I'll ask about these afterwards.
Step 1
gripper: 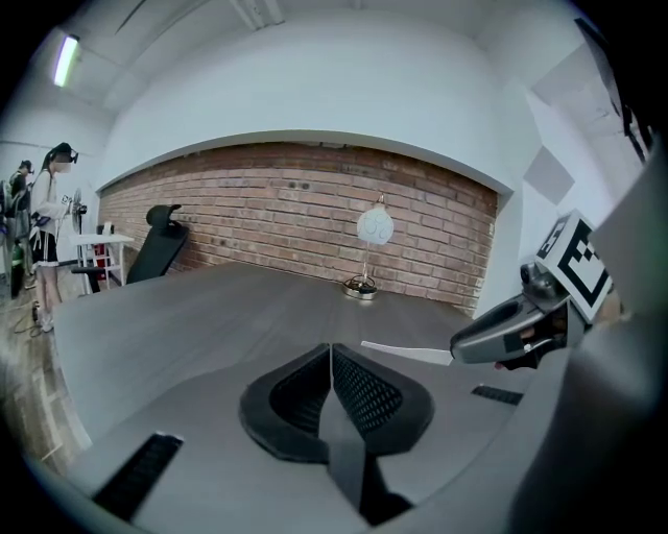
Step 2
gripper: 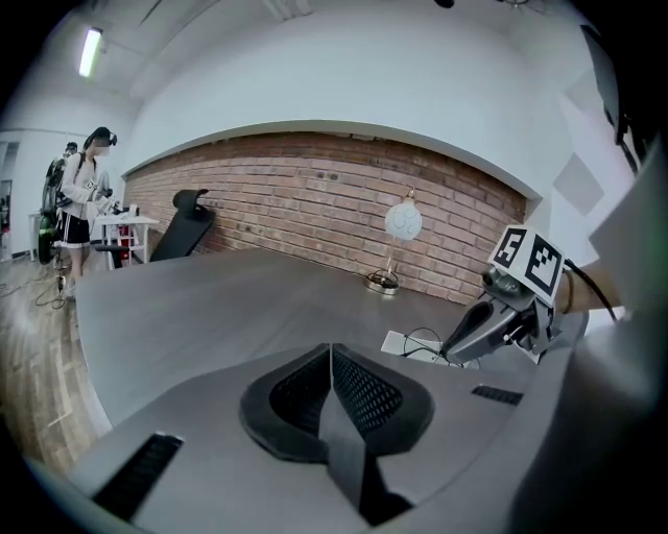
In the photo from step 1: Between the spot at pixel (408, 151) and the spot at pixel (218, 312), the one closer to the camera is the spot at pixel (218, 312).
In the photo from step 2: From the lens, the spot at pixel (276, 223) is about 83 cm away.
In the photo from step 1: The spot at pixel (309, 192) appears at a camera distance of 73 cm.
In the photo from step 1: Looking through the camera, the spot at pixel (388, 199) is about 70 cm away.
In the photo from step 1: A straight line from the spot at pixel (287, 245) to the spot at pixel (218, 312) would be 52 cm long.
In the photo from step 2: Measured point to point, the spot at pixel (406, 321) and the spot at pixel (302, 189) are 76 cm apart.
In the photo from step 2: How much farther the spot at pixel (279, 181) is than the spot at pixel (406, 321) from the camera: 38 cm.
